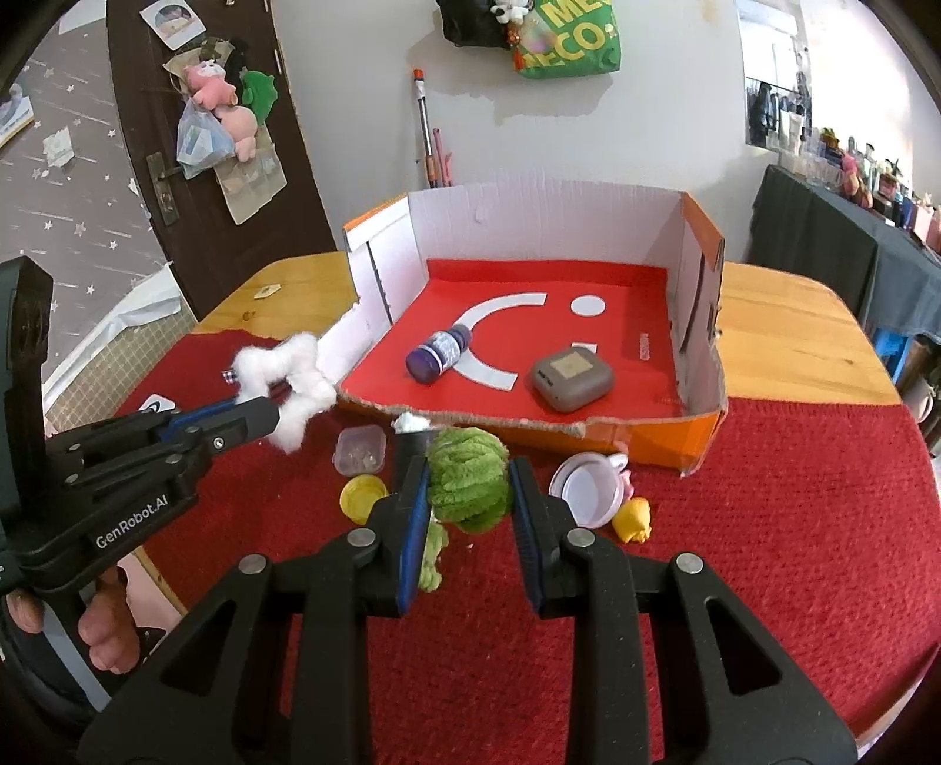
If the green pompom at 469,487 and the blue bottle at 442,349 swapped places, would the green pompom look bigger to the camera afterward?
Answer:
No.
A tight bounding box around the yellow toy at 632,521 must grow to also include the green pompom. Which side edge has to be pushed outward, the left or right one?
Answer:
Left.
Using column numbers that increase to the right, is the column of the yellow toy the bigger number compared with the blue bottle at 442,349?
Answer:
Yes.
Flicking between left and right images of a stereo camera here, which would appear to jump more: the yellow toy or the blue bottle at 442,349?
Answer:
The yellow toy.
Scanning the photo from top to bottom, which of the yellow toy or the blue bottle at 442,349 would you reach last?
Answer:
The yellow toy.
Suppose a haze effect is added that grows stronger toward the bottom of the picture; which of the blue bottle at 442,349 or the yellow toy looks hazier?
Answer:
The yellow toy.
